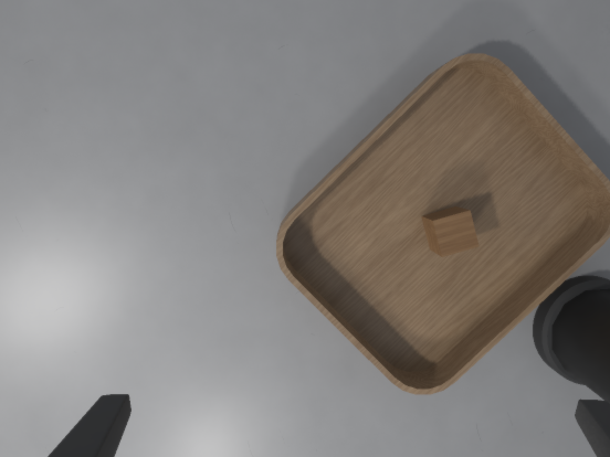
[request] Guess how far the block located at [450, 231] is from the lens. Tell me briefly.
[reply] In camera coordinates, the block located at [450, 231] has a depth of 40.6 cm.
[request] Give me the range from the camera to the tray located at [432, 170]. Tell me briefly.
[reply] Seen from the camera, the tray located at [432, 170] lies at a depth of 43.6 cm.
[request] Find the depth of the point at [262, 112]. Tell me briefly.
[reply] Along the camera's viewing axis, the point at [262, 112] is 42.8 cm out.
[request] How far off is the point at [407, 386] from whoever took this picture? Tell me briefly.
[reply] Looking through the camera, the point at [407, 386] is about 42.0 cm away.
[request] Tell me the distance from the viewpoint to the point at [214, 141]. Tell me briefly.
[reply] Looking through the camera, the point at [214, 141] is about 43.0 cm away.
